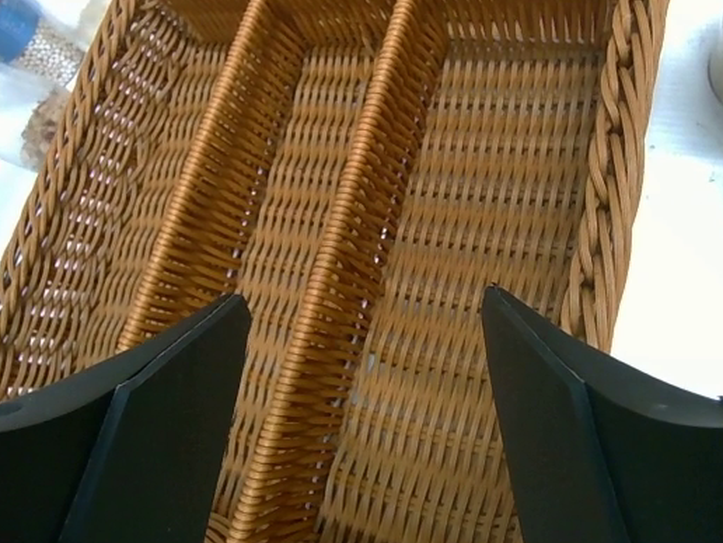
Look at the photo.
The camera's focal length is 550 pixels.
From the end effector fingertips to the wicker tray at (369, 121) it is 102 mm.
